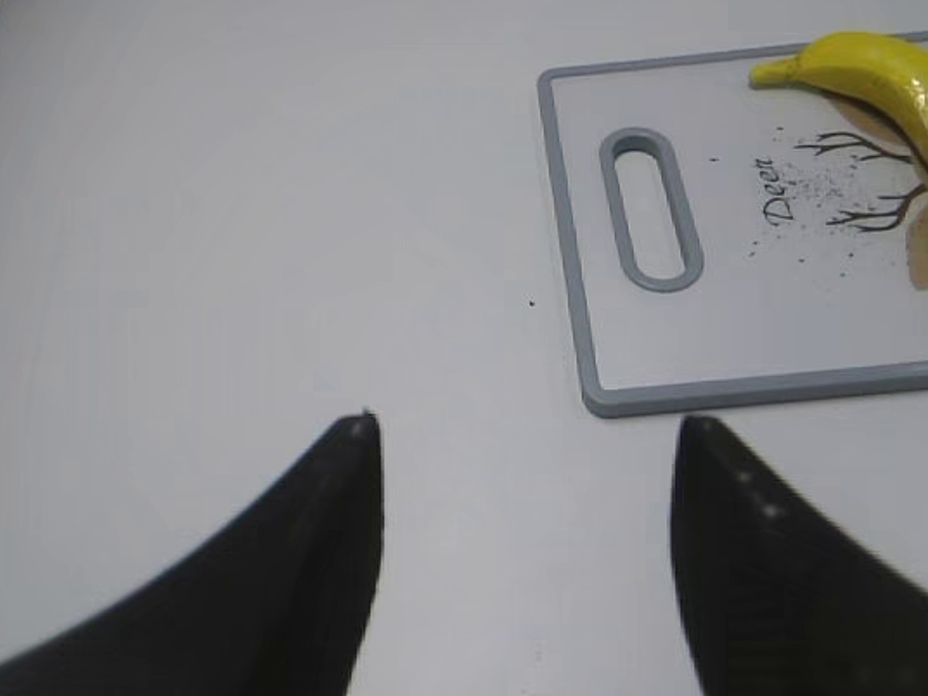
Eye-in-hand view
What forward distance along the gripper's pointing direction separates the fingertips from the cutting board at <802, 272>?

Approximately 27.3 centimetres

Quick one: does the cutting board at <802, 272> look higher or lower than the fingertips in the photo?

Higher

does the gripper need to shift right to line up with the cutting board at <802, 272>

Yes

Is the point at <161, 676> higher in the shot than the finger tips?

No

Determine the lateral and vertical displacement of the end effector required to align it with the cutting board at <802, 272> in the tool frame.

Right 13.3 centimetres, then down 7.6 centimetres

